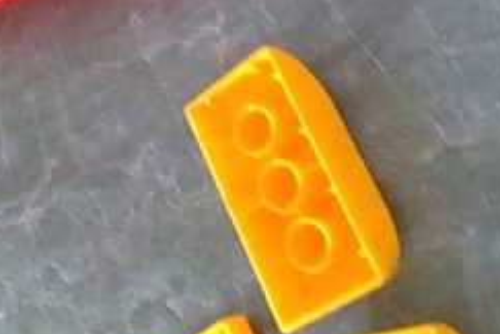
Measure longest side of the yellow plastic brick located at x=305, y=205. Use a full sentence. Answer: The physical length of the yellow plastic brick located at x=305, y=205 comes to roughly 6.4 centimeters.
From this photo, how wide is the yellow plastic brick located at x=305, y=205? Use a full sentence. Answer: The breadth of the yellow plastic brick located at x=305, y=205 is about 3.7 centimeters.
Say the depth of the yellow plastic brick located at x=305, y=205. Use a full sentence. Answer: The yellow plastic brick located at x=305, y=205 lies at roughly 19.7 centimeters from the camera.
